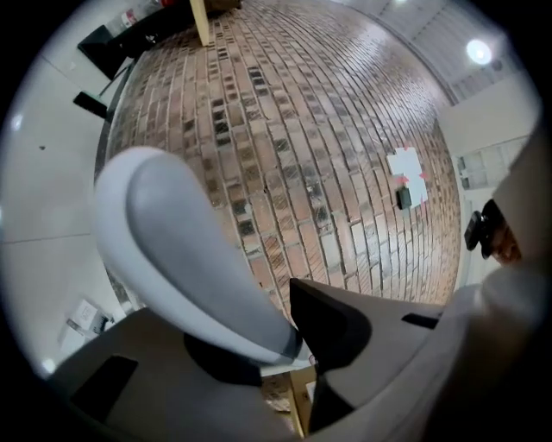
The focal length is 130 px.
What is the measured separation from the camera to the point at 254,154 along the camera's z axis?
1.281 feet

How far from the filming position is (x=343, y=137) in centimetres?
41.9

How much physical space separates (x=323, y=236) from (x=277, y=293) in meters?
0.25

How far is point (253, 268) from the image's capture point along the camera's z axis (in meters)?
0.39

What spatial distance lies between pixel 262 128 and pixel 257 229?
0.34m

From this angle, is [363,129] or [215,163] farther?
[363,129]

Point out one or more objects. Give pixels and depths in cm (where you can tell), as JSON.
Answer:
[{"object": "brick wall", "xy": [328, 156], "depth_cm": 41.3}, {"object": "floor", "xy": [43, 225]}]

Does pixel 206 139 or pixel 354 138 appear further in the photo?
pixel 354 138

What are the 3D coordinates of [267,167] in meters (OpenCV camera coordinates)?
(-0.029, -0.158, 0.395)

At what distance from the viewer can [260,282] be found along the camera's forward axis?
1.300 ft

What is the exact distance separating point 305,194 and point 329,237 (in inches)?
6.44

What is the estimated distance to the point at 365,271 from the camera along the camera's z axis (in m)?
0.43

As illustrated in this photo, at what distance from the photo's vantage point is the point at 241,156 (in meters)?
0.39

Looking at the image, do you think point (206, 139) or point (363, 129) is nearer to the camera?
point (206, 139)

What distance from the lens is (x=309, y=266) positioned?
0.41 meters

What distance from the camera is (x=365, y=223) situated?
428 millimetres

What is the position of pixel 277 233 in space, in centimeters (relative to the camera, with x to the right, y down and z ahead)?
(0.1, 4.8, 40.0)

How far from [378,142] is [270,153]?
1.575 feet
